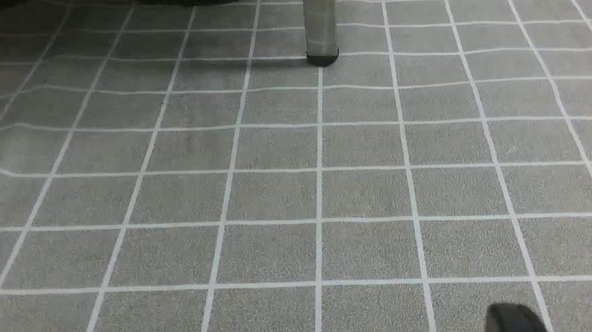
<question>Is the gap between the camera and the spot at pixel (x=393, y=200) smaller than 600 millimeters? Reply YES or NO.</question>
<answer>YES</answer>
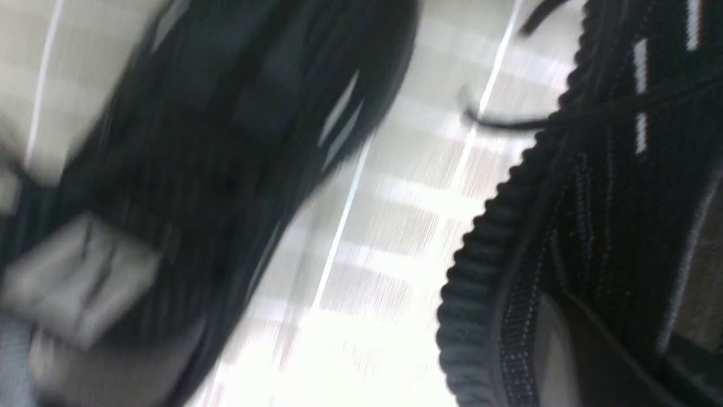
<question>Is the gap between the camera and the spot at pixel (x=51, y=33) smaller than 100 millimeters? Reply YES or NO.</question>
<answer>NO</answer>
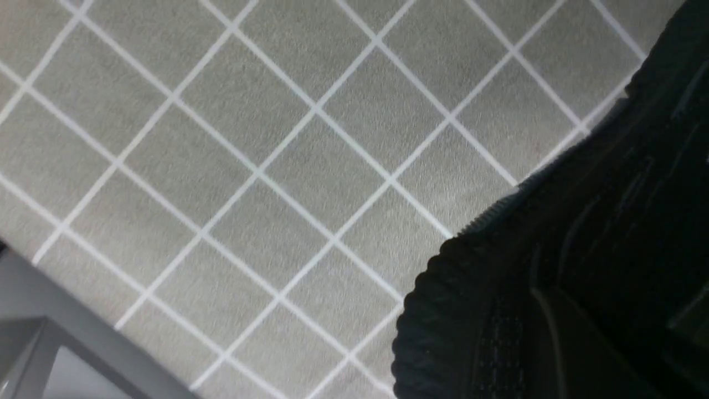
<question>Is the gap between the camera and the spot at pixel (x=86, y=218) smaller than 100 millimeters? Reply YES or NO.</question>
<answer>NO</answer>
